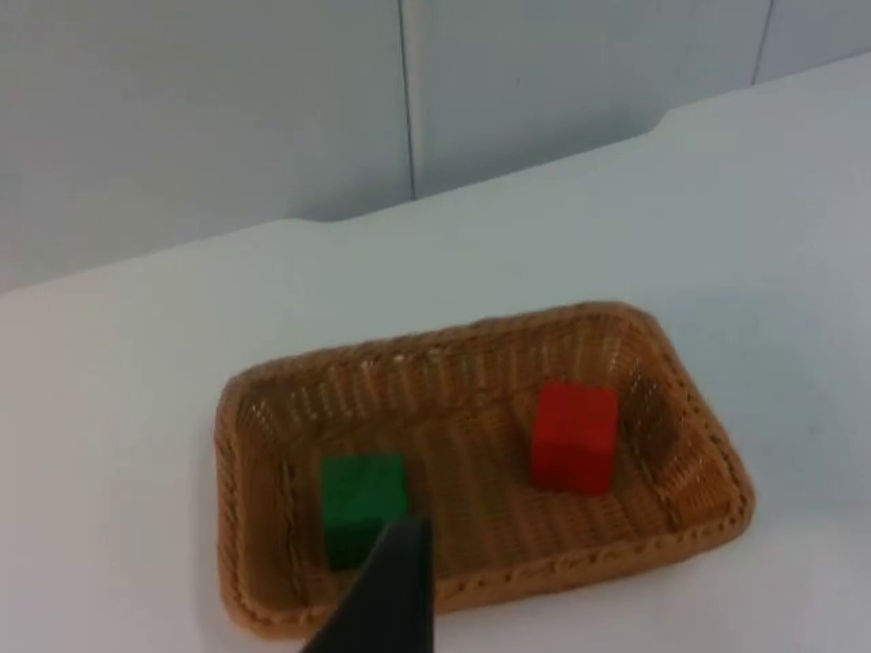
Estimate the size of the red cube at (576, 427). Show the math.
Real size: about 6.6 cm
Endpoints: (567, 490), (582, 387)
Apparent size = sqrt((582 - 567)^2 + (490 - 387)^2) = 104 px
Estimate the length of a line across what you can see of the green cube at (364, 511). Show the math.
Real size: about 4.7 cm
Endpoints: (323, 514), (407, 509)
Apparent size = sqrt((407 - 323)^2 + (514 - 509)^2) = 84 px
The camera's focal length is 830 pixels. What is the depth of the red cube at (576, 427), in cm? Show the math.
Distance from the camera = focal length * real size / apparent size = 830 * 6.6 / 104 = 52.7 cm
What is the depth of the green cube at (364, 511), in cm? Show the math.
Distance from the camera = focal length * real size / apparent size = 830 * 4.7 / 84 = 46.4 cm
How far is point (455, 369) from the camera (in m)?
0.566
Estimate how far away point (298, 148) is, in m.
0.730
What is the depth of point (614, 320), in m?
0.568
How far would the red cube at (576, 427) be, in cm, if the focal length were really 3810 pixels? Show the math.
Distance from the camera = focal length * real size / apparent size = 3810 * 6.6 / 104 = 241.8 cm
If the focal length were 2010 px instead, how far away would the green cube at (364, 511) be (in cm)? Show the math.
Distance from the camera = focal length * real size / apparent size = 2010 * 4.7 / 84 = 112.5 cm
